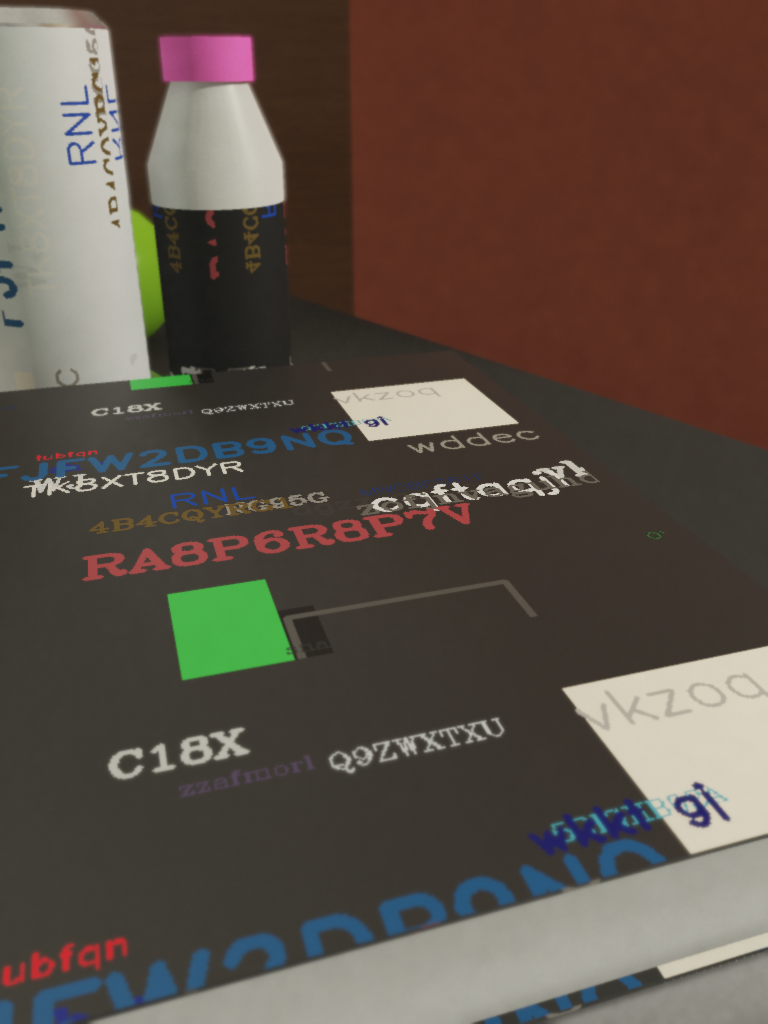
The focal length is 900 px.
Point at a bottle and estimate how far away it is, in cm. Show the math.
Pixel: (218, 213)
Edges: (152, 208), (283, 195)
Span in the image = √((283 - 152)² + (208 - 195)²) = 132 px
Real span ≈ 4.5 cm
Depth = focal length × real span / span in the image = 900 × 4.5 / 132 = 30.7 cm
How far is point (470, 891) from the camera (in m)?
0.113
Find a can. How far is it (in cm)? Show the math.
Pixel: (64, 208)
Edges: (75, 10), (75, 384)
Span in the image = 384 - 10 = 374 px
Real span ≈ 11.2 cm
Depth = focal length × real span / span in the image = 900 × 11.2 / 374 = 27.0 cm
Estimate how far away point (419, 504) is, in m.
0.213
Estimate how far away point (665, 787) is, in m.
0.130
